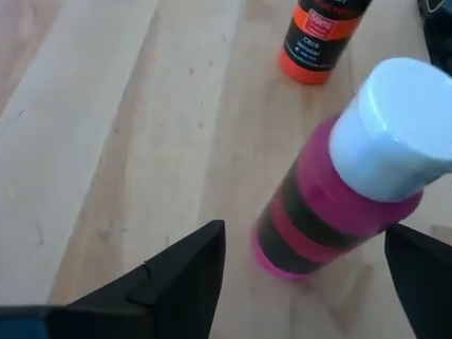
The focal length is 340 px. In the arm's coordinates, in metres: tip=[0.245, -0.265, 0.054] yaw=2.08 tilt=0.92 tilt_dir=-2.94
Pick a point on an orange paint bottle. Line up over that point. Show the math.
Orange paint bottle: pixel (324, 31)
Where the gripper would land: (307, 235)
Gap right in the image ≈ 0.016 m
Gap up in the image ≈ 0.106 m
Image right, in the arm's axes = (cos(yaw), sin(yaw)) = (cos(2.08), sin(2.08)) = (-0.487, 0.873)
Image up, in the arm's axes = (-sin(yaw), cos(yaw)) = (-0.873, -0.487)
Move = gap right × image right + gap up × image up = 0.016 × (-0.487, 0.873) + 0.106 × (-0.873, -0.487) = (-0.100, -0.038) m
Goal = tip + move = (0.245, -0.265) + (-0.100, -0.038) = (0.145, -0.303) m
Distance to move = √((-0.100)² + (-0.038)²) = 0.107 m
Lined up to begin with (within 0.02 m)? 0.107 ≥ 0.02, so no
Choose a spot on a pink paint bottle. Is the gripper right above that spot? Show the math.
Pink paint bottle: pixel (358, 184)
Where the gripper would land: (307, 235)
Gap right in the image ≈ -0.005 m (measured parallel to the ground, though from here the point appears right of the landing spot)
Gap up in the image ≈ -0.002 m
Image right, in the arm's axes = (cos(yaw), sin(yaw)) = (cos(2.08), sin(2.08)) = (-0.487, 0.873)
Image up, in the arm's axes = (-sin(yaw), cos(yaw)) = (-0.873, -0.487)
Move = gap right × image right + gap up × image up = -0.005 × (-0.487, 0.873) + (-0.002) × (-0.873, -0.487) = (0.004, -0.003) m
Goal = tip + move = (0.245, -0.265) + (0.004, -0.003) = (0.249, -0.268) m
Distance to move = √(0.004² + (-0.003)²) = 0.005 m
Lined up (within 0.02 m)? 0.005 < 0.02, so yes
